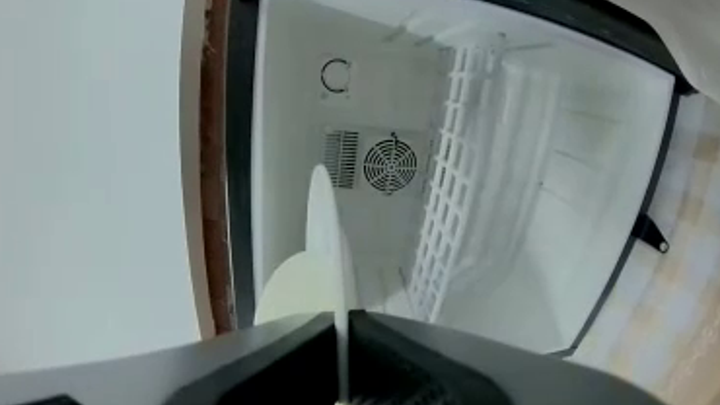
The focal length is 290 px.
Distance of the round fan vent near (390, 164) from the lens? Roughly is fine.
44cm
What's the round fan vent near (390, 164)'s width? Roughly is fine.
8cm
